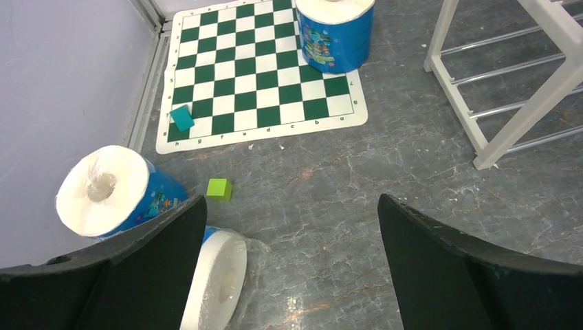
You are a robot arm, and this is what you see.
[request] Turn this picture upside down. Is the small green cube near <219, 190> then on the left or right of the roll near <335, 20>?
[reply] right
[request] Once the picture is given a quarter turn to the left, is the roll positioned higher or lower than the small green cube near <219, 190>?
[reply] higher
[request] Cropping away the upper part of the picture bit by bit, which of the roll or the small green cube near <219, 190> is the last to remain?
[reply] the small green cube
